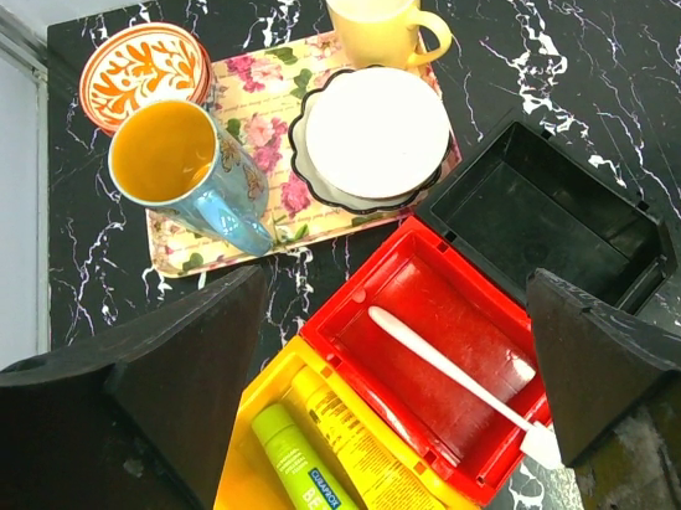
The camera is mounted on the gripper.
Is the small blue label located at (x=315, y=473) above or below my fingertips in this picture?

below

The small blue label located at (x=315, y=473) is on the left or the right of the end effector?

left

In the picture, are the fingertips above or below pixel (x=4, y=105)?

below

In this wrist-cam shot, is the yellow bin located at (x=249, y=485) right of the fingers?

no

